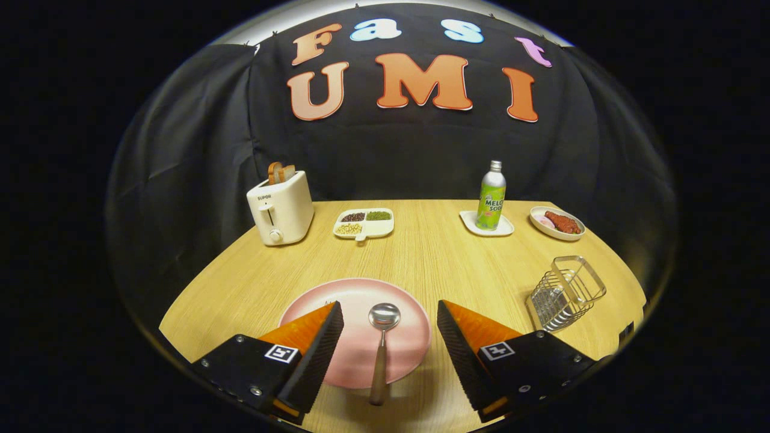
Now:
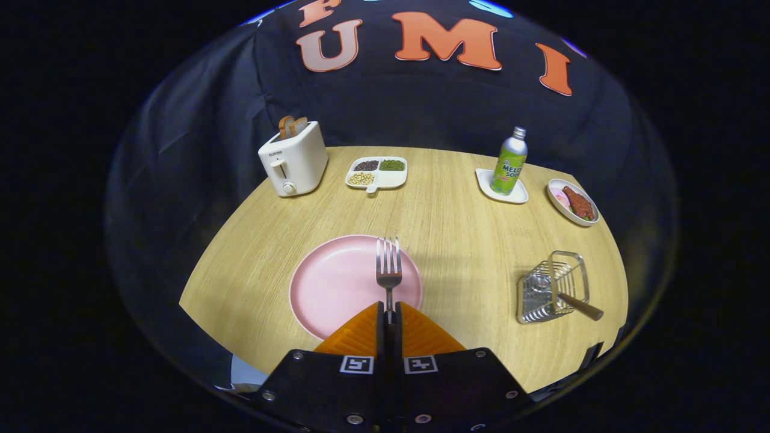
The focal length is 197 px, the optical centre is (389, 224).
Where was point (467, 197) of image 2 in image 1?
[455, 238]
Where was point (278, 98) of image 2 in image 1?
[266, 146]
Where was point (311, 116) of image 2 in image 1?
[298, 165]
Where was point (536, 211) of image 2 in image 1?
[524, 239]
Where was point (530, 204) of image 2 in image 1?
[518, 234]
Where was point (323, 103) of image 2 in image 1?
[308, 156]
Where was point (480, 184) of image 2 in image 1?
[466, 224]
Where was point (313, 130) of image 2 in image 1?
[301, 179]
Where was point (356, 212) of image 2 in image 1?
[346, 260]
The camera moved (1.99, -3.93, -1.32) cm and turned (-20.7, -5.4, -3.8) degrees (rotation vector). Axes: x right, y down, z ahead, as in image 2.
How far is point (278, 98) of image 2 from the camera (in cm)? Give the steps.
Match in image 1: (266, 146)
Lens distortion: too large to triangulate
Depth ≈ 62.8 cm
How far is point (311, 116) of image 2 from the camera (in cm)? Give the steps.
Match in image 1: (298, 165)
Lens distortion: too large to triangulate
Depth ≈ 71.2 cm
